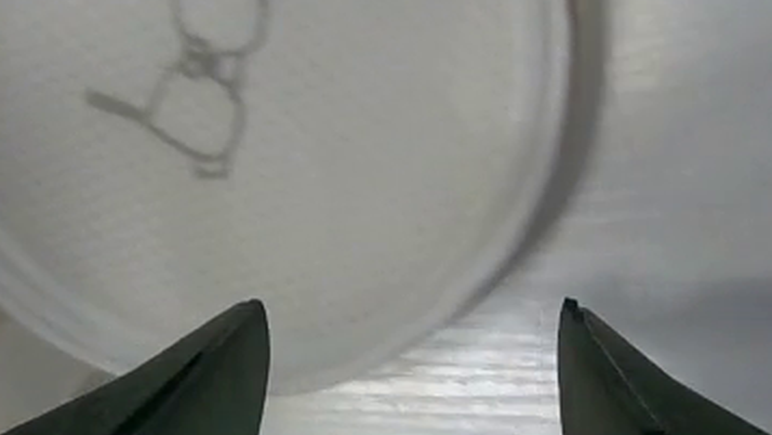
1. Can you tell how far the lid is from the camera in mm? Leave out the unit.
204
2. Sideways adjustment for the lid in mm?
49 left
